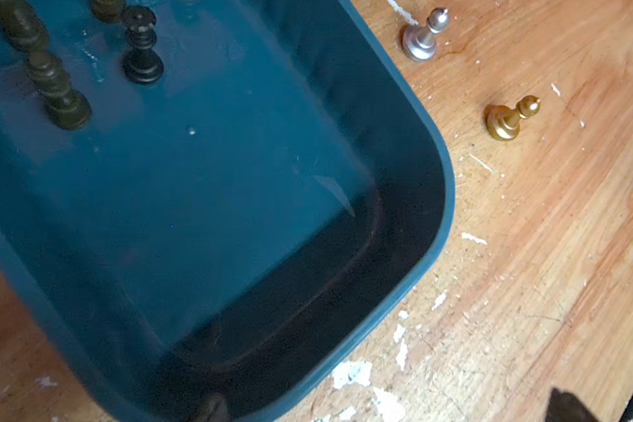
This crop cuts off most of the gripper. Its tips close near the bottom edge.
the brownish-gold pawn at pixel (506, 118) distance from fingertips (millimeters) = 233
